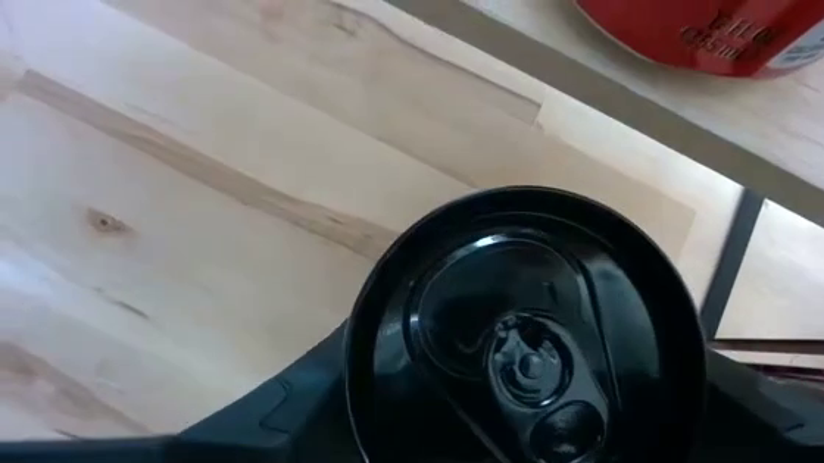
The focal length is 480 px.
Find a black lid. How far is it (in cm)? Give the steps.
Pixel: (524, 340)
Endpoints: (347, 357), (702, 357)
Size in the image = 702 - 347 = 355 px
Actual size: about 5.4 cm
Distance = focal length * actual size / size in the image = 480 * 5.4 / 355 = 7.3 cm
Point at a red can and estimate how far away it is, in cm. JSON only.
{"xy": [724, 37], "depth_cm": 7.2}
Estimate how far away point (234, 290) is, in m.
0.214
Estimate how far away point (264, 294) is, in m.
0.215
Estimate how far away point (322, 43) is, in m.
0.237
